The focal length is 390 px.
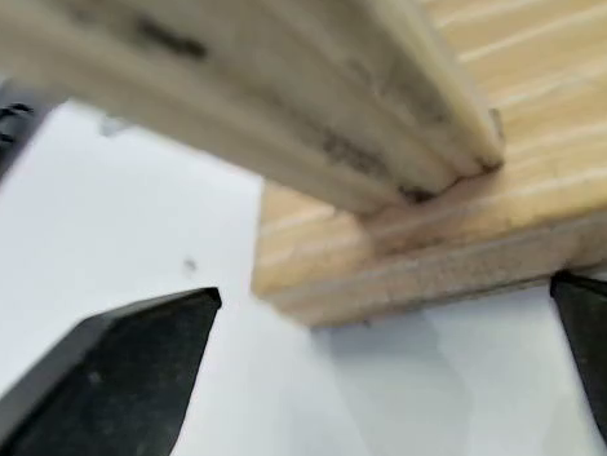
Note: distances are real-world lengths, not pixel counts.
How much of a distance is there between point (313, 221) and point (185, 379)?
53mm

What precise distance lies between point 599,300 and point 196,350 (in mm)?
80

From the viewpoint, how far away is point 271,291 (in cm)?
10.8

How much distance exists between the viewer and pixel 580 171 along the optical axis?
0.072 metres

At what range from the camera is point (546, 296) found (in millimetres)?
88

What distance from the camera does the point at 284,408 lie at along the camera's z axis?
0.376ft

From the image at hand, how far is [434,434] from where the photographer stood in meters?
0.088

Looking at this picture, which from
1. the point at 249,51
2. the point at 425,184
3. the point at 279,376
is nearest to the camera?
the point at 249,51

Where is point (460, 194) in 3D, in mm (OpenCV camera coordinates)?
(35, -8, 86)

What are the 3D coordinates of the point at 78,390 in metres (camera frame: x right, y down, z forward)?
(-0.032, 0.023, 0.058)

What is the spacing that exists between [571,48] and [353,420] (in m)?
0.105

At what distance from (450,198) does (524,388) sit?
0.048 meters

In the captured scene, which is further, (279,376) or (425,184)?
(279,376)

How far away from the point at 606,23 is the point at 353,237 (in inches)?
2.90

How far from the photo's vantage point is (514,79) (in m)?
0.091

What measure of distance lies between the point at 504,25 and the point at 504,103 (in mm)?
26

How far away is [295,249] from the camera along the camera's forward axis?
0.111m

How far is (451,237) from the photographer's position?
3.23 inches

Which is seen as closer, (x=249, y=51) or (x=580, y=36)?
(x=249, y=51)

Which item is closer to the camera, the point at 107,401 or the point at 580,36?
the point at 107,401

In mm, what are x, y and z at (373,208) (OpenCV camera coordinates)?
(18, -5, 97)

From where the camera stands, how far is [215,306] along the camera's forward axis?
0.091m

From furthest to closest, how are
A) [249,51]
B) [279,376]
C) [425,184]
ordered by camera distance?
[279,376]
[425,184]
[249,51]
